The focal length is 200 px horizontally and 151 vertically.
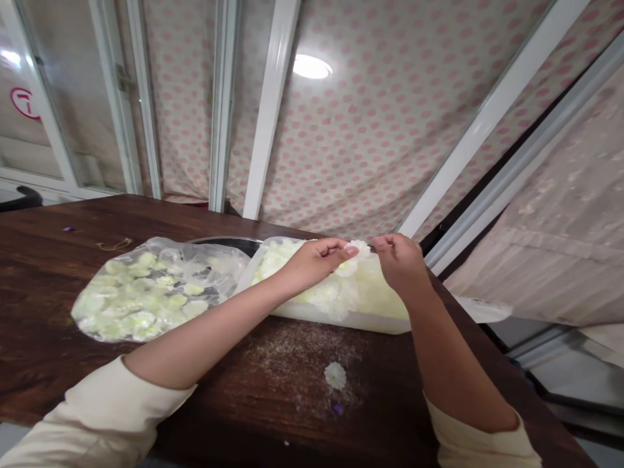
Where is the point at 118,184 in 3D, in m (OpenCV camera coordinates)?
(-0.883, -0.302, 0.896)

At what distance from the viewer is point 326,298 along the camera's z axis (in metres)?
0.314

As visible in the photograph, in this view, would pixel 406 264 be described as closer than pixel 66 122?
Yes

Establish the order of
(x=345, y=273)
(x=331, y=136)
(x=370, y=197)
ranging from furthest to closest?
(x=370, y=197) → (x=331, y=136) → (x=345, y=273)

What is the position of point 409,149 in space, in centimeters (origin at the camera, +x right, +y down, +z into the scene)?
(31.9, -36.8, 68.8)

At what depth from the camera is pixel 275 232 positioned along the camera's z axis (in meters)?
0.794

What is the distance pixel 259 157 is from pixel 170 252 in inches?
19.64

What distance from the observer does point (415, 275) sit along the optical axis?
261 millimetres

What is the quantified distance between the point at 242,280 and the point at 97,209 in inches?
24.42

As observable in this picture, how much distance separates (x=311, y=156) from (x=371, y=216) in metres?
0.377

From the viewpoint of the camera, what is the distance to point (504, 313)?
0.663 metres

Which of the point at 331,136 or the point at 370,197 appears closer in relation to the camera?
the point at 331,136

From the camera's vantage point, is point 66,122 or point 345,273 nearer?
point 345,273

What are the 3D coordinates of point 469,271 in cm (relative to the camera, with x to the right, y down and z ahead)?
(56.6, 18.0, 76.2)

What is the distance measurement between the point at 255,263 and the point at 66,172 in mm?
1051

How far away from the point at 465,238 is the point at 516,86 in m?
0.559

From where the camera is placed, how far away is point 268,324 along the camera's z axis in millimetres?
348

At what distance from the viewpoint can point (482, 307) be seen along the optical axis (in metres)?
0.670

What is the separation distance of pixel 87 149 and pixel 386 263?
124.9 centimetres

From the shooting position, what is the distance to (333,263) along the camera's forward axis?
0.786ft

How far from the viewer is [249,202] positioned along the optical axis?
772mm

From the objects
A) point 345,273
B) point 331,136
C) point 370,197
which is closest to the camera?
point 345,273

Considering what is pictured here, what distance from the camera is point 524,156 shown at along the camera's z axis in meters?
0.626
